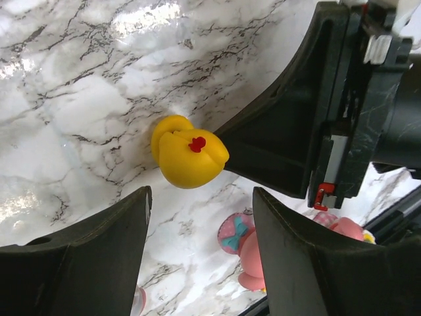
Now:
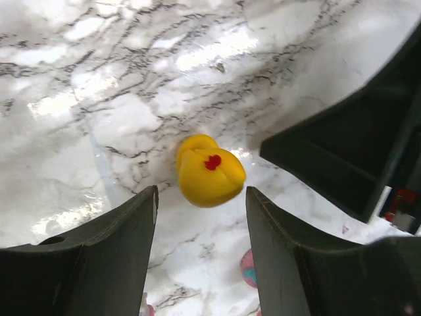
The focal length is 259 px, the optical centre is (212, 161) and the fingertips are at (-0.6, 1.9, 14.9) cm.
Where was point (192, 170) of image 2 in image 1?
[175, 154]
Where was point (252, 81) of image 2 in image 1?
[220, 57]
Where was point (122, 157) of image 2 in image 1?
[91, 145]
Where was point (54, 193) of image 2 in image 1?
[17, 191]
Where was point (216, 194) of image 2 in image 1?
[201, 175]
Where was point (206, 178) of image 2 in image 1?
[191, 161]
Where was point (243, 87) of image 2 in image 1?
[211, 64]
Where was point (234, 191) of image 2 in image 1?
[218, 171]
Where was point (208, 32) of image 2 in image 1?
[174, 5]
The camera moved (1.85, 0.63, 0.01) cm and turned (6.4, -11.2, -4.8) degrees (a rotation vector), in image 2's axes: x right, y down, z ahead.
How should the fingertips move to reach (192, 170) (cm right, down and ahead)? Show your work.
Same point in image 1: (175, 154)
Lens distortion: small
With the camera's turn undone = (175, 154) rotated by (-6.4, 11.2, 4.8) degrees = (225, 182)
Disparity in x = 225 - 192 = 33 px
Pixels from centre = 225 - 212 = 13 px
Depth = (focal length × move right - pixels from centre × move ahead) / disparity = (259 × 1.85 - 13 × 0.01) / 33 = (479.15 - 0.13) / 33 = 479.02 / 33 = 14.5 cm
Right of the camera = (x - centre x) × depth / focal length = (192 - 212) × 14.5 / 259 = -1.1 cm
Down from the camera = (y - centre y) × depth / focal length = (170 - 161) × 14.5 / 259 = 0.5 cm
Offset = (right, down, depth) - fingertips = (-1.1, 0.5, 14.5) - (-0.6, 1.9, 14.9) = (-0.5, -1.4, -0.4) cm
If I closed now, would that point be between the fingertips? maybe
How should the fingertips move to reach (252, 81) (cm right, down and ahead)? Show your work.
Same point in image 1: (220, 57)
Lens distortion: small
With the camera's turn undone = (220, 57) rotated by (-6.4, 11.2, 4.8) degrees = (278, 90)
Disparity in x = 278 - 252 = 26 px
Pixels from centre = 278 - 212 = 66 px
Depth = (focal length × move right - pixels from centre × move ahead) / disparity = (259 × 1.85 - 66 × 0.01) / 26 = (479.15 - 0.66) / 26 = 478.49 / 26 = 18.4 cm
Right of the camera = (x - centre x) × depth / focal length = (252 - 212) × 18.4 / 259 = 2.8 cm
Down from the camera = (y - centre y) × depth / focal length = (81 - 161) × 18.4 / 259 = -5.7 cm
Offset = (right, down, depth) - fingertips = (2.8, -5.7, 18.4) - (-0.6, 1.9, 14.9) = (3.4, -7.6, 3.5) cm
If I closed now, would that point be between the fingertips? no
